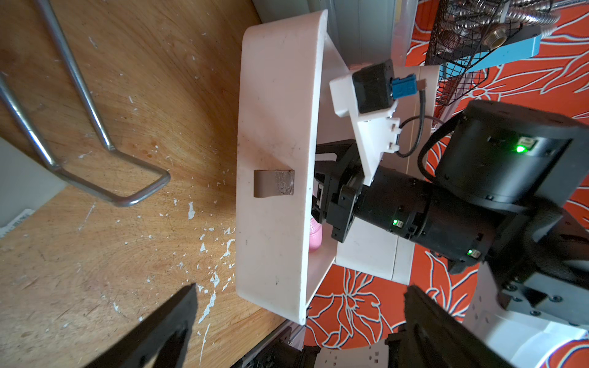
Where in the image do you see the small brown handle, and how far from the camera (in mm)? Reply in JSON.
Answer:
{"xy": [273, 183], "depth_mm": 159}

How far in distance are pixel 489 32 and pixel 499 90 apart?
45.2 centimetres

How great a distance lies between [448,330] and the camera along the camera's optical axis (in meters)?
0.065

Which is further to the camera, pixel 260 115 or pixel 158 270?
pixel 158 270

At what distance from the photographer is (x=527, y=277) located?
0.503 feet

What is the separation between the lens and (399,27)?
0.283m

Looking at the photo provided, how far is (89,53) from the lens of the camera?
0.478 ft

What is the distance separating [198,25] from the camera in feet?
0.727

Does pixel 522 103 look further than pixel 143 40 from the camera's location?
Yes

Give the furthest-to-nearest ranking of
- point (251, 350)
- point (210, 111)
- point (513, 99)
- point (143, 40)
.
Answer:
point (513, 99), point (251, 350), point (210, 111), point (143, 40)

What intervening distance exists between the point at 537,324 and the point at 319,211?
0.613ft

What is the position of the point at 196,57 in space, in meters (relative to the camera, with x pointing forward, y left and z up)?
(0.224, 0.109, 0.123)

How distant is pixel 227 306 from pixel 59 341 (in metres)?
0.203

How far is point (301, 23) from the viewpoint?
15.0 centimetres

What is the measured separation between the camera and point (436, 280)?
27.76 inches

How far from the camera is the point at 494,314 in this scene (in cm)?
17.3

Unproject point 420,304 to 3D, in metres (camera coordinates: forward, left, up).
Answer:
(0.078, -0.047, -0.045)

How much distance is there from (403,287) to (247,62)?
0.831 meters
